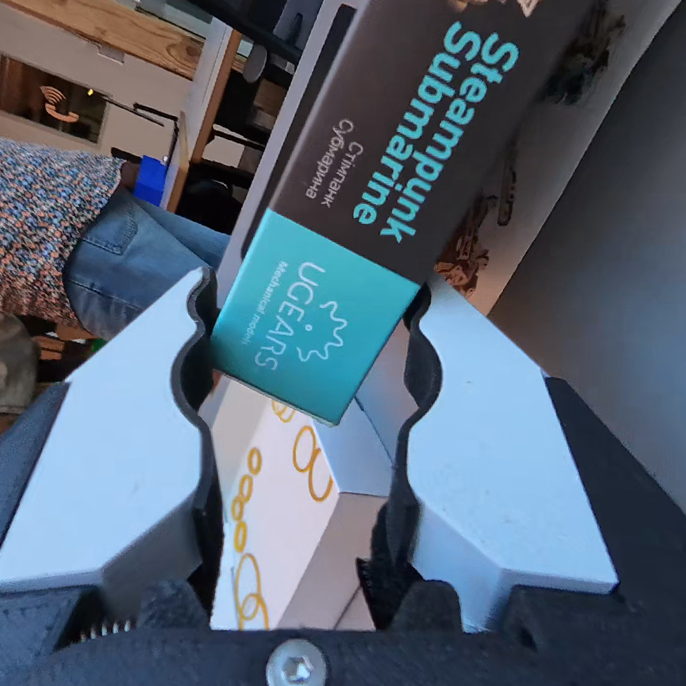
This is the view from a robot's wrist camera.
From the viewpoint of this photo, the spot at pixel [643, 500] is 7.5 cm away.
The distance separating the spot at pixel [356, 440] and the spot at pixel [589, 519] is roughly 16.3 cm.
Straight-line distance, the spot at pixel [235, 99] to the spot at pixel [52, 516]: 172.8 cm.
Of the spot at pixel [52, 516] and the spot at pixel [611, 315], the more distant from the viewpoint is the spot at pixel [611, 315].
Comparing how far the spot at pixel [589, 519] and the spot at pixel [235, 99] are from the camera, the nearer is the spot at pixel [589, 519].
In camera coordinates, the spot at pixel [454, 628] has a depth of 6.0 cm.
